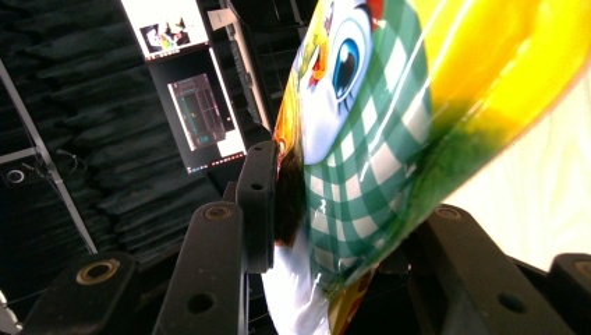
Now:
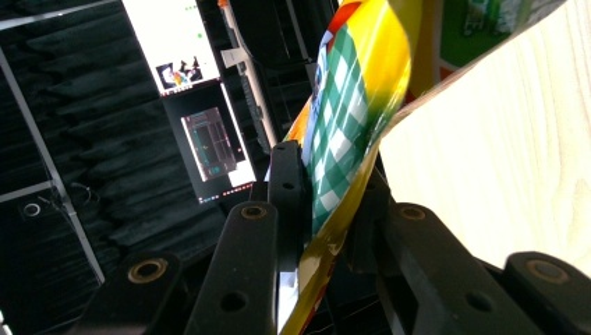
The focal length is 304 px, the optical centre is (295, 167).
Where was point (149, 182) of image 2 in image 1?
[137, 151]
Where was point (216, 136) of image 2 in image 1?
[205, 104]
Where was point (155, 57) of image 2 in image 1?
[138, 19]
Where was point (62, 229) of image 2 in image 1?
[49, 197]
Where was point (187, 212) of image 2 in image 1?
[177, 182]
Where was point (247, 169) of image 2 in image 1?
[237, 139]
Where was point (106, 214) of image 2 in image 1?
[94, 182]
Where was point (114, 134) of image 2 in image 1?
[100, 101]
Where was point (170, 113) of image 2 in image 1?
[157, 79]
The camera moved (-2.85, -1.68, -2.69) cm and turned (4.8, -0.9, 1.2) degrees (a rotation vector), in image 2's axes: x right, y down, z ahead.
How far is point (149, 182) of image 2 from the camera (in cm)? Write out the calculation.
Match in image 1: (137, 151)
Lens distortion: small
With the camera's turn undone = (137, 151) rotated by (-4.8, 0.9, -1.2) degrees = (143, 180)
Shift in x = 143 - 149 = -6 px, too small to triangulate
Depth ≈ 202.0 cm
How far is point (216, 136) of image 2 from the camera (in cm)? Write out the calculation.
Match in image 1: (205, 104)
Lens distortion: small
With the camera's turn undone = (205, 104) rotated by (-4.8, 0.9, -1.2) degrees = (210, 132)
Shift in x = 210 - 216 = -6 px, too small to triangulate
Depth ≈ 168.9 cm
